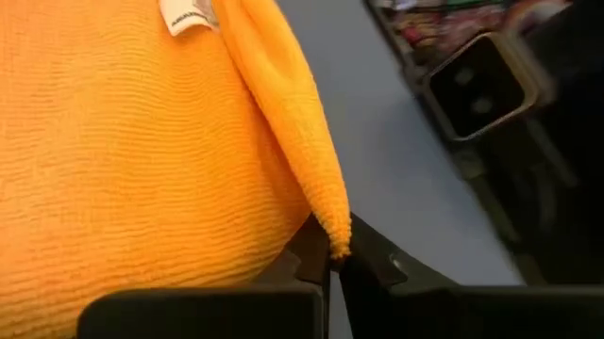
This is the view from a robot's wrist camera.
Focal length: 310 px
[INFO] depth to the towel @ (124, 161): 0.104 meters
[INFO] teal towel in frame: no
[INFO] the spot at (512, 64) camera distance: 0.162 meters
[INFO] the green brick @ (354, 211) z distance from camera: green brick not visible
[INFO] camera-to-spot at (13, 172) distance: 0.090 meters
